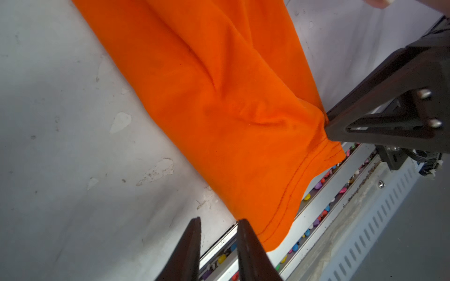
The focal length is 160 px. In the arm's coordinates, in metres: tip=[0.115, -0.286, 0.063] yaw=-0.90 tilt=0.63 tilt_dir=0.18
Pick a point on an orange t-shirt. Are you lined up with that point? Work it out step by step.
Orange t-shirt: pixel (210, 60)
Where the gripper would land if lowered vertically: (204, 203)
Error right in the picture ≈ -0.002 m
Error up in the picture ≈ 0.109 m
Picture right, in the arm's axes = (cos(yaw), sin(yaw)) = (cos(-0.90), sin(-0.90)) = (0.622, -0.783)
Picture up, in the arm's axes = (-sin(yaw), cos(yaw)) = (0.783, 0.622)
Move = error right × picture right + error up × picture up = -0.002 × (0.622, -0.783) + 0.109 × (0.783, 0.622) = (0.084, 0.069) m
Goal = tip + move = (0.115, -0.286) + (0.084, 0.069) = (0.199, -0.217) m
Length of the move = √(0.084² + 0.069²) = 0.109 m
Lined up (within 0.02 m)? 0.109 ≥ 0.02, so no
